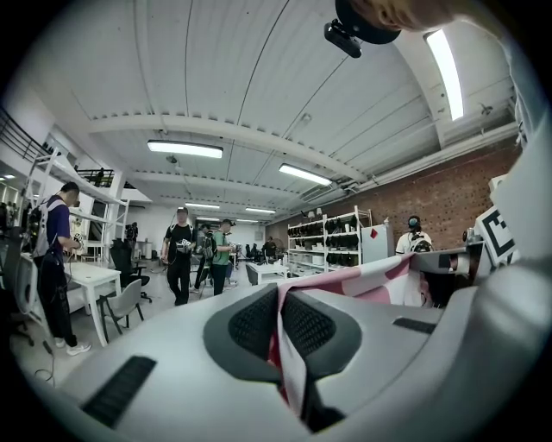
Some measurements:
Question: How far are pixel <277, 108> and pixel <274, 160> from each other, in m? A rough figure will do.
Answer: 1.18

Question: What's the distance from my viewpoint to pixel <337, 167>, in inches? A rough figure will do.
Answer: 93

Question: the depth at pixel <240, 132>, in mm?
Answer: 1608

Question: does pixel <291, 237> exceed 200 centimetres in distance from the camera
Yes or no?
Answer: Yes

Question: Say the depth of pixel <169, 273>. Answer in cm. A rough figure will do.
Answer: 165

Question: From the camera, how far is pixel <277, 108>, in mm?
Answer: 1367

